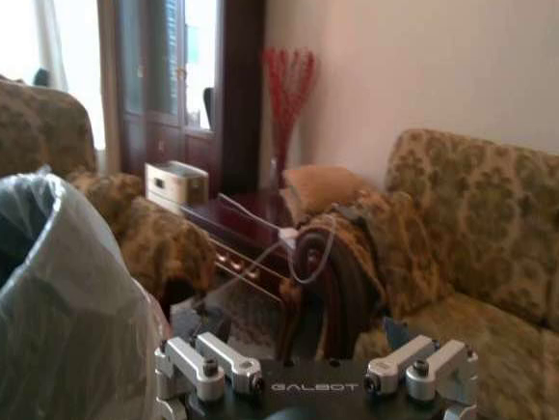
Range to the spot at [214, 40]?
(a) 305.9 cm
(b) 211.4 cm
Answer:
b
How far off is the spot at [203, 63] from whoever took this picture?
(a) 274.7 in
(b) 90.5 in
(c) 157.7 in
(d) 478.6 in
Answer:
b
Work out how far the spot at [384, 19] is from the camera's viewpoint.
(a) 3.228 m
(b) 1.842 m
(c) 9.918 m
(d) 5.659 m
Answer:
b
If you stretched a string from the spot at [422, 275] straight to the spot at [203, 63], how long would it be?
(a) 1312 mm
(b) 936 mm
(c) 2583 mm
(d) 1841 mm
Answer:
d
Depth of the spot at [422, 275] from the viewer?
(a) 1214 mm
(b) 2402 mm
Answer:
a
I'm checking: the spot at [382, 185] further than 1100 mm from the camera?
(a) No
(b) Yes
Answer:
b
